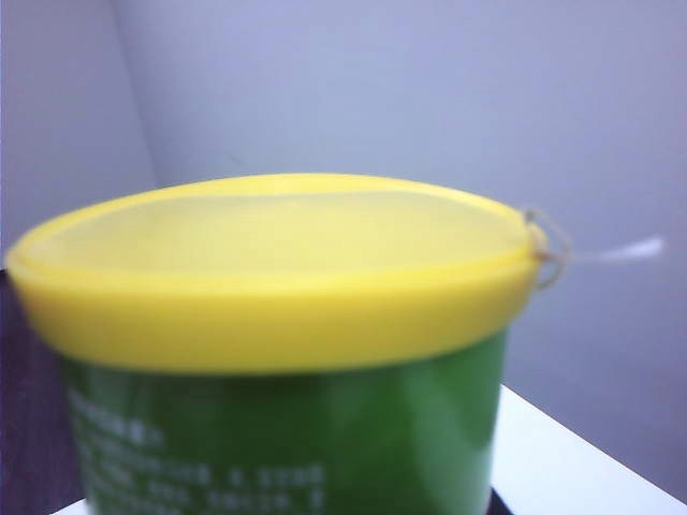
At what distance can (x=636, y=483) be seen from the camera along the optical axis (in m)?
0.255

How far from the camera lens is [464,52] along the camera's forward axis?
450mm

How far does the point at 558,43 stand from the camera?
0.382m

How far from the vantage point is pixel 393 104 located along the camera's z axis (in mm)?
535

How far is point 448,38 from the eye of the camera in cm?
45.8

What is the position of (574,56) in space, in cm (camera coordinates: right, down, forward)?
(17.3, -15.3, 37.6)

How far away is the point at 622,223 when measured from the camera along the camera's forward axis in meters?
0.389

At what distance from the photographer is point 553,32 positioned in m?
0.383

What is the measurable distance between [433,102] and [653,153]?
0.210 meters

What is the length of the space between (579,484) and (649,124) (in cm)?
25.2

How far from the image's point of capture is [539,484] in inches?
10.29

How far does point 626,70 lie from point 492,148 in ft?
0.425

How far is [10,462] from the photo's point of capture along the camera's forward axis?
3.566 feet

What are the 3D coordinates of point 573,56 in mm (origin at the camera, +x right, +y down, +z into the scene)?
(172, -154, 377)

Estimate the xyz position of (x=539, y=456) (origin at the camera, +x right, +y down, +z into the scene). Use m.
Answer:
(0.108, 0.114, 0.279)
